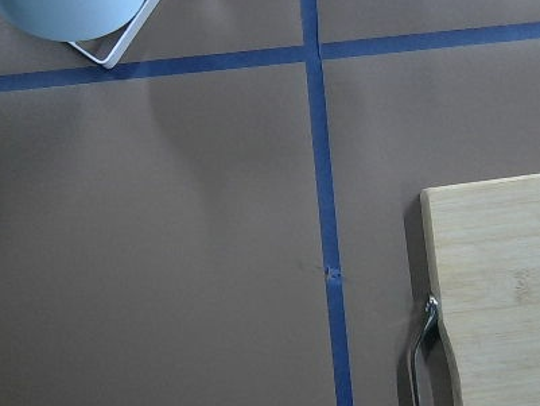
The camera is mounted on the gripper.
Question: Please report the distance between the lens and the point at <368, 157>. Report lengths in millimeters. Tell me briefly.
Answer: Roughly 374 mm.

Question: Compute the depth of the point at <484, 341> in camera coordinates. Report lengths in millimeters. Tell me briefly.
Answer: It's about 353 mm away.

Question: What's the distance between the point at <484, 341> and the point at <368, 157> in millimeters? Tell me briefly.
Answer: Approximately 125 mm.

